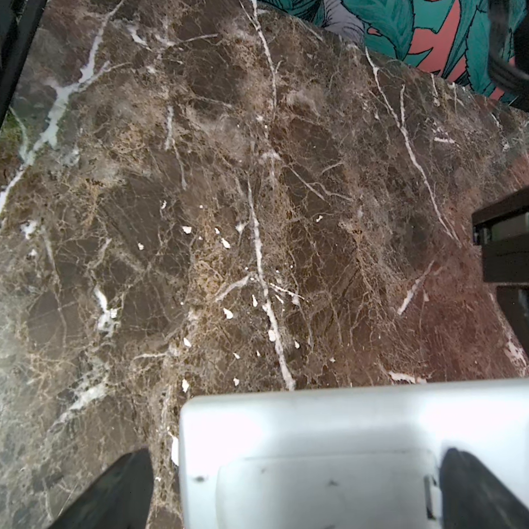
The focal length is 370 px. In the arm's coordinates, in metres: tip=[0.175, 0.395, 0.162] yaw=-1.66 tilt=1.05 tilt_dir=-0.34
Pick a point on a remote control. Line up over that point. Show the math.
Remote control: at (312, 422)
Where the gripper would land: (277, 474)
Gap right in the image ≈ 0.007 m
Gap up in the image ≈ 0.012 m
Image right, in the arm's axes = (cos(yaw), sin(yaw)) = (cos(-1.66), sin(-1.66)) = (-0.089, -0.996)
Image up, in the arm's axes = (-sin(yaw), cos(yaw)) = (0.996, -0.089)
Move = gap right × image right + gap up × image up = 0.007 × (-0.089, -0.996) + 0.012 × (0.996, -0.089) = (0.011, -0.008) m
Target = tip + move = (0.175, 0.395) + (0.011, -0.008) = (0.186, 0.387) m
Length of the move = √(0.011² + (-0.008)²) = 0.014 m
Lined up before the move (within 0.02 m)? 0.014 < 0.02, so yes
